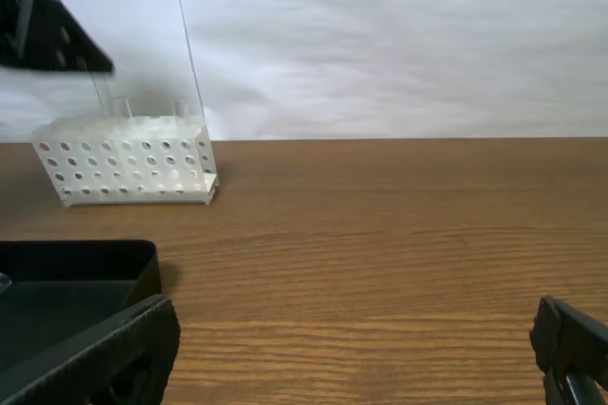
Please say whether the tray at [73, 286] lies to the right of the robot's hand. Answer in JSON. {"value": false}
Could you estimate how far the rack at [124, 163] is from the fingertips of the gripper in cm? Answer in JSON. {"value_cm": 43.0}
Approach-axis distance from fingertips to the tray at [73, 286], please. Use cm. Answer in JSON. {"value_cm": 15.0}
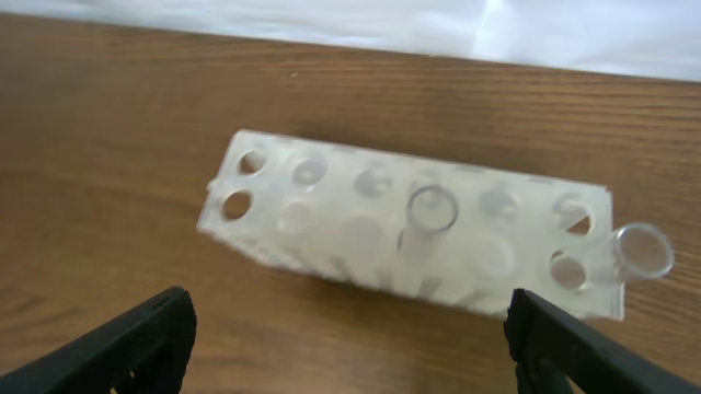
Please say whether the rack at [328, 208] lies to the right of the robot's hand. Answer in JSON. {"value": false}
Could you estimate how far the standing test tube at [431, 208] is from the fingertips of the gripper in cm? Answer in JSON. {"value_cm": 7.6}
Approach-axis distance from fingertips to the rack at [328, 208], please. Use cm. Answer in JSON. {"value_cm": 6.9}
